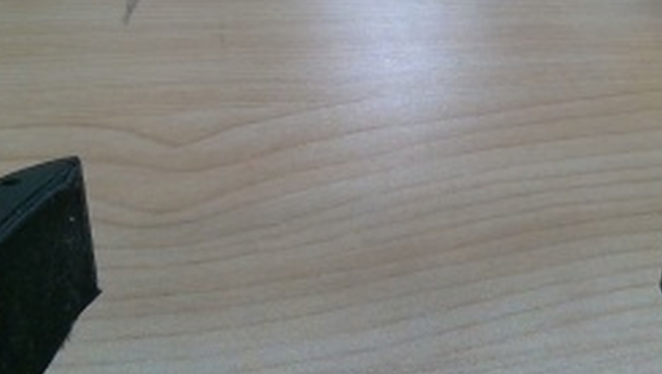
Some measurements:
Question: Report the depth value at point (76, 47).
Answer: about 211mm

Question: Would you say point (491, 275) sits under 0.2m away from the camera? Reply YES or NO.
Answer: YES

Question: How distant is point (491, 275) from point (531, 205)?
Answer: about 28mm

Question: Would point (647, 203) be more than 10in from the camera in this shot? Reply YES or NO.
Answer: NO

